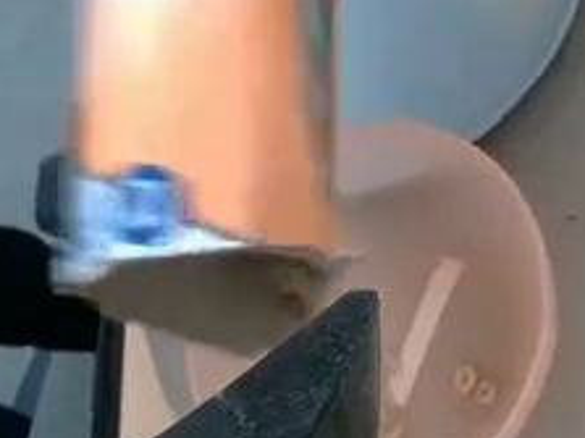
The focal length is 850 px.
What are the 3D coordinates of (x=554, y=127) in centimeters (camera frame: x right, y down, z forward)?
(13.2, -4.6, 41.0)

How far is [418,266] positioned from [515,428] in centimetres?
10.0

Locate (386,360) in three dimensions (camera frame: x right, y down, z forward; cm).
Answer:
(4.8, 6.9, 42.0)

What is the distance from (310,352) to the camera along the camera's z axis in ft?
0.281

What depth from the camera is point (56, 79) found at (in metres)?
1.989

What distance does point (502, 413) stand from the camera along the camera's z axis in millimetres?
351

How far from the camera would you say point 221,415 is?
7.3 cm

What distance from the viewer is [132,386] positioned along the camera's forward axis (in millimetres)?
498

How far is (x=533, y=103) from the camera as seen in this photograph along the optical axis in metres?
0.419

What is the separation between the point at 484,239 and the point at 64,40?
70.74 inches

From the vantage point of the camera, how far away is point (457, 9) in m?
0.460

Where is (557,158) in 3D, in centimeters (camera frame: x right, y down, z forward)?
(13.1, -3.0, 40.3)

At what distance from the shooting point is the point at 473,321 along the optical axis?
1.260 ft

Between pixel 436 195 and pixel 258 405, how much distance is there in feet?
1.078

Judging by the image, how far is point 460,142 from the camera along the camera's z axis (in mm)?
367
